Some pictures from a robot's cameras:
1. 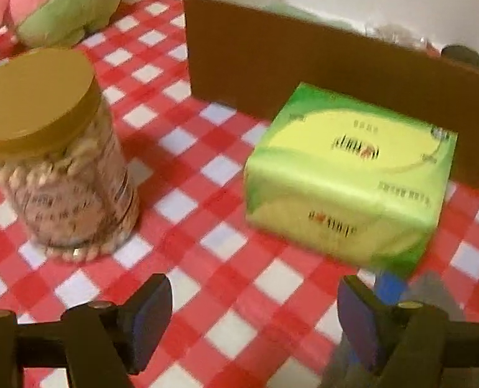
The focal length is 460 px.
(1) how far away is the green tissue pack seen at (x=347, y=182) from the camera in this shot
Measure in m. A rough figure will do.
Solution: 0.29 m
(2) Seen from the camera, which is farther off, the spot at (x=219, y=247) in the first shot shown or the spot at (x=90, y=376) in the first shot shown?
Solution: the spot at (x=219, y=247) in the first shot shown
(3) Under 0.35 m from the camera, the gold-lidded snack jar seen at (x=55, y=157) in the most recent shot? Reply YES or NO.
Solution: YES
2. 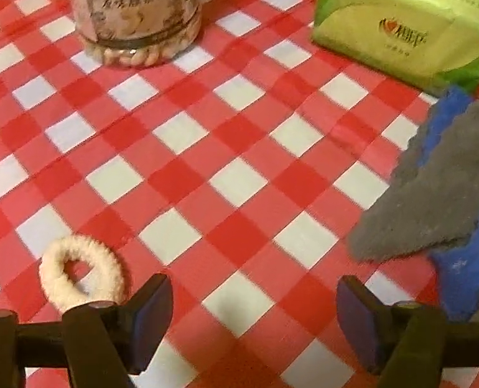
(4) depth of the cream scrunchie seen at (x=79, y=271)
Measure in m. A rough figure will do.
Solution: 0.24 m
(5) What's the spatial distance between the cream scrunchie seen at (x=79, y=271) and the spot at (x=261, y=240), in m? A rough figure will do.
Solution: 0.10 m
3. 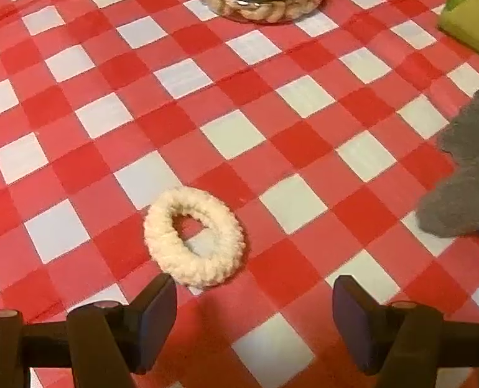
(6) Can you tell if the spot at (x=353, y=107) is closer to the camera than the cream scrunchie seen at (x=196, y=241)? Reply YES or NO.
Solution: NO
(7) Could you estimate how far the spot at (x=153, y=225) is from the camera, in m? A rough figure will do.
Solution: 0.21 m
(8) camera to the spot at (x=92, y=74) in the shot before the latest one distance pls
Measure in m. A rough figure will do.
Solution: 0.33 m
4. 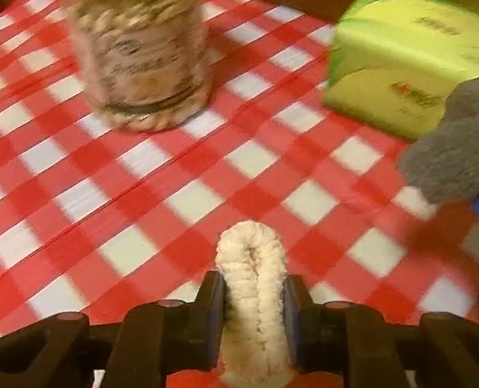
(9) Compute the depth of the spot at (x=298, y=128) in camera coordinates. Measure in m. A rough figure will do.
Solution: 0.34 m
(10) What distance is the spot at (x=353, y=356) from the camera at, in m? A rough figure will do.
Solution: 0.08 m
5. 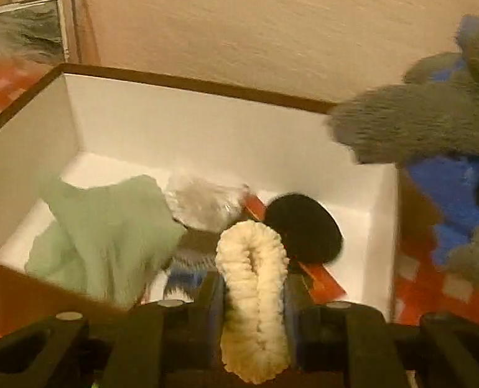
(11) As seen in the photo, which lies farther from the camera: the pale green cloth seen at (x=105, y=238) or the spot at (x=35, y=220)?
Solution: the spot at (x=35, y=220)
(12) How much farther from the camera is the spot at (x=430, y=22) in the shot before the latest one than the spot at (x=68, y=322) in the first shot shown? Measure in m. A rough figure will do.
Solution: 0.20 m
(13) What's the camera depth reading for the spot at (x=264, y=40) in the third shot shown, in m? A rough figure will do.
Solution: 0.30 m
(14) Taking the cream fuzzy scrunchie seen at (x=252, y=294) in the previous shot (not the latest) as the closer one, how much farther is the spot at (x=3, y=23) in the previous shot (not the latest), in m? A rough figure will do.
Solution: 0.29 m
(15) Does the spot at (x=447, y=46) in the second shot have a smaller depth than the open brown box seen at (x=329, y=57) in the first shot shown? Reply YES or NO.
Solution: YES
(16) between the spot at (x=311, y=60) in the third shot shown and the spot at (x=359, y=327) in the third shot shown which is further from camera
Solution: the spot at (x=311, y=60) in the third shot shown
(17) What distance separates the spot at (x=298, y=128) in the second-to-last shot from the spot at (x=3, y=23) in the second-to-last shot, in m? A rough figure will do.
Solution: 0.34 m
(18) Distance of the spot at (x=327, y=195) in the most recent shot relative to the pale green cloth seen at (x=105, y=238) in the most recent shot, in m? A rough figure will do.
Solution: 0.22 m
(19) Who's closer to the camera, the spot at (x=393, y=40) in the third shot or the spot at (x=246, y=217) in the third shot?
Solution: the spot at (x=246, y=217) in the third shot
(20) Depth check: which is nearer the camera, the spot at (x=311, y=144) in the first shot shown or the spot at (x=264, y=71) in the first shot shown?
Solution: the spot at (x=311, y=144) in the first shot shown
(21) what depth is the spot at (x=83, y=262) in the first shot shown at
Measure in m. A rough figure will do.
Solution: 0.35 m
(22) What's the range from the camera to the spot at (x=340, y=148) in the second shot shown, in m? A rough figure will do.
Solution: 0.30 m
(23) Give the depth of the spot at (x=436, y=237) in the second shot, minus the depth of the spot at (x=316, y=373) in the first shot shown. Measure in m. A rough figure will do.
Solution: -0.06 m
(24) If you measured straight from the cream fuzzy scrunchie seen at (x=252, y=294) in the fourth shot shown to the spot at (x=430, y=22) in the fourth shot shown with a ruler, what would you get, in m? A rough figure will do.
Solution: 0.25 m
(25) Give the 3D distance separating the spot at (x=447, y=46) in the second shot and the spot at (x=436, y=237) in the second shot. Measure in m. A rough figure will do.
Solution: 0.14 m
